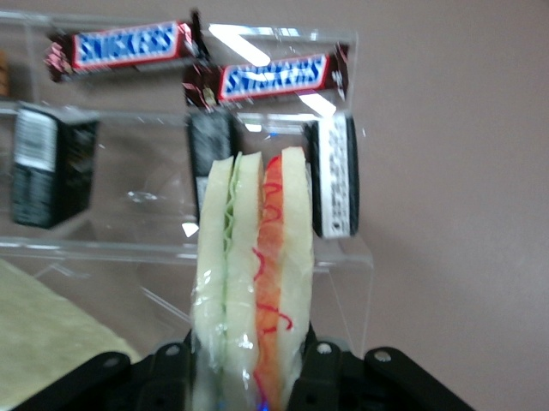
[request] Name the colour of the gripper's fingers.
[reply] Black
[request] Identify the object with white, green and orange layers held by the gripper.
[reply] It is a sandwich in clear wrapping.
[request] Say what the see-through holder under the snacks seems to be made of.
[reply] It seems to be made of clear plastic.
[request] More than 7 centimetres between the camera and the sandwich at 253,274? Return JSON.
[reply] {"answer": true}
